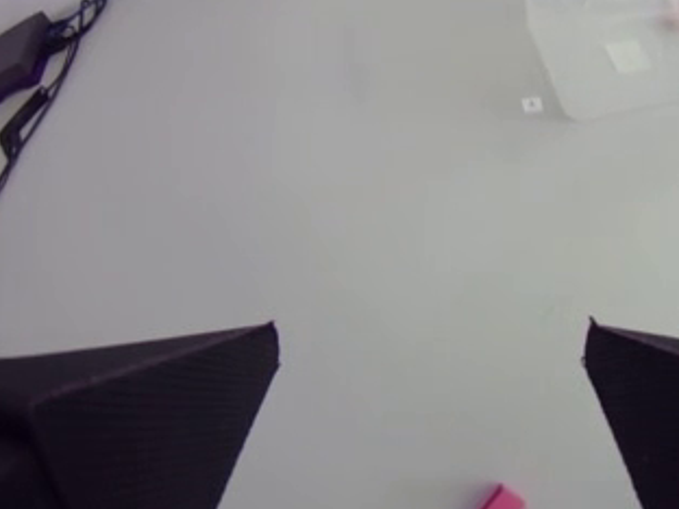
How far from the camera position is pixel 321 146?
1.495 feet

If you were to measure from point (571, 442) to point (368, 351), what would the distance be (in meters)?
0.172

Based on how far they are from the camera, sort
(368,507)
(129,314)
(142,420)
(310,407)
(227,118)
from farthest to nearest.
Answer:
(227,118) → (129,314) → (310,407) → (368,507) → (142,420)

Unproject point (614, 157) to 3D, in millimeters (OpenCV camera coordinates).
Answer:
(239, -83, 376)

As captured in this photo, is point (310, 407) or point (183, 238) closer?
point (310, 407)

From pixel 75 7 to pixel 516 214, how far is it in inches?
30.53

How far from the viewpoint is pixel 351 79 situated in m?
0.473

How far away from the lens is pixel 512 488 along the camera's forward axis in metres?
0.322

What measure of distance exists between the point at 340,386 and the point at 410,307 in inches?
3.29

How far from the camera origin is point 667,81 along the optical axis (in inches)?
14.83

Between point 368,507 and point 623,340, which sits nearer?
point 623,340

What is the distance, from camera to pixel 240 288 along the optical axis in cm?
43.0

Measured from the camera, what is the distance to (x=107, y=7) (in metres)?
0.652

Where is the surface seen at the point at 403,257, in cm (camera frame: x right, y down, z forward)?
(5.2, 0.3, 40.0)

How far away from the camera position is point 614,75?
1.112ft

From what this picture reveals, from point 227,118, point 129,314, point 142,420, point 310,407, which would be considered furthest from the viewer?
point 227,118

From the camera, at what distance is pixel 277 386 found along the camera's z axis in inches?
15.52

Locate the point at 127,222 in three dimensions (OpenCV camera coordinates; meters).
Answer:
(-0.227, -0.029, 0.490)

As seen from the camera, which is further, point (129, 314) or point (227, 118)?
point (227, 118)

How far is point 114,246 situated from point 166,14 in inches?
13.22

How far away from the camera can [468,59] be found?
0.446 metres

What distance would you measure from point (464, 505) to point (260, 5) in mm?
572

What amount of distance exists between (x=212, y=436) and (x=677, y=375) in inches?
3.34
